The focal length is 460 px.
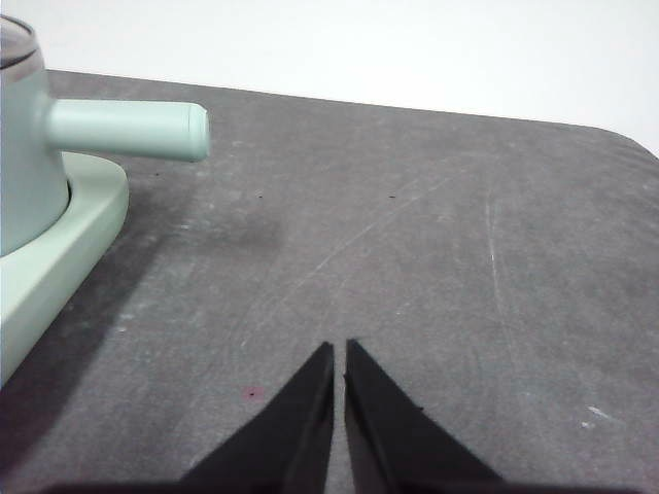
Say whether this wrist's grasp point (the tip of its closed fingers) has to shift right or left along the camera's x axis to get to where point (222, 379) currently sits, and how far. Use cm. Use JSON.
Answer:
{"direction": "left", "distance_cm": 6.4}

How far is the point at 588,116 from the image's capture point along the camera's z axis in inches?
27.64

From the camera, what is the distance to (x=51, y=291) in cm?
23.6

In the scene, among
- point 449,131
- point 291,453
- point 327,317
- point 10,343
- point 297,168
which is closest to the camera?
point 291,453

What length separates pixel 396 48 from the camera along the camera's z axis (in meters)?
0.66

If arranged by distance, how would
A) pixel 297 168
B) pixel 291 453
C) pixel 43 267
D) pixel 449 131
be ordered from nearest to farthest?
pixel 291 453 < pixel 43 267 < pixel 297 168 < pixel 449 131

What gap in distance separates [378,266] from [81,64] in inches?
22.90

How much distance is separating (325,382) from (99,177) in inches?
10.76

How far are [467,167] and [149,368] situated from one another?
411 mm

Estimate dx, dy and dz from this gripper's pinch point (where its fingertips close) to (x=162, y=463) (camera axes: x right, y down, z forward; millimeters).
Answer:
(-81, 70, 90)

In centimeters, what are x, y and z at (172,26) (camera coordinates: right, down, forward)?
(-22.9, -30.4, 64.6)

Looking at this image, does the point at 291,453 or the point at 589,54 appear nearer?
the point at 291,453

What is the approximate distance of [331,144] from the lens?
1.807 feet

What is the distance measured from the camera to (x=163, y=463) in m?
0.21

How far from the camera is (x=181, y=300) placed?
0.30 meters

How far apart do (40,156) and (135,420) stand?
144mm

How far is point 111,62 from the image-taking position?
2.207 feet

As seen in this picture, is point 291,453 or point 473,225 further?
point 473,225

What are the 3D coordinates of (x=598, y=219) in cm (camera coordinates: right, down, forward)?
(25.8, -2.5, 46.1)

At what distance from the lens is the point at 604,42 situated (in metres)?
0.64

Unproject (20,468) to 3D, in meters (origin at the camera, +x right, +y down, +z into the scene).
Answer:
(-0.140, 0.099, 0.203)

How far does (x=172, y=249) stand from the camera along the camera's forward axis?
0.35 m

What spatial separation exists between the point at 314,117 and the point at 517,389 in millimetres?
453

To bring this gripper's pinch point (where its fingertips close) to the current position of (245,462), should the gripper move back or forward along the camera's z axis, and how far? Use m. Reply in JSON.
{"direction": "back", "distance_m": 0.052}

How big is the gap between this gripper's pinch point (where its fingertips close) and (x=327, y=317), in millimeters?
182

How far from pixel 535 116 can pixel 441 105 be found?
145 millimetres

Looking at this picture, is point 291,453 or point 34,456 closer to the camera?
point 291,453
